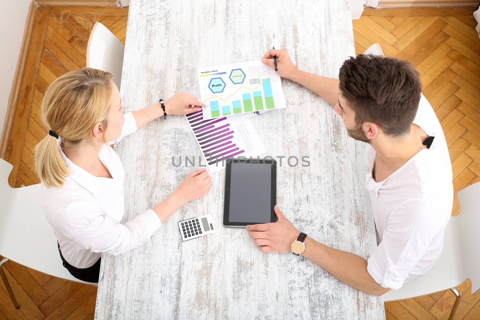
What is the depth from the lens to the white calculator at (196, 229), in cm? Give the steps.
Opposite edges: (180, 231), (212, 222)
Real size across the view ≈ 12.6 cm
Size in the image = √((212 − 180)² + (231 − 222)²) = 33 px
Focal length ≈ 350 px
Depth = focal length × real size / size in the image = 350 × 12.6 / 33 = 133.6 cm
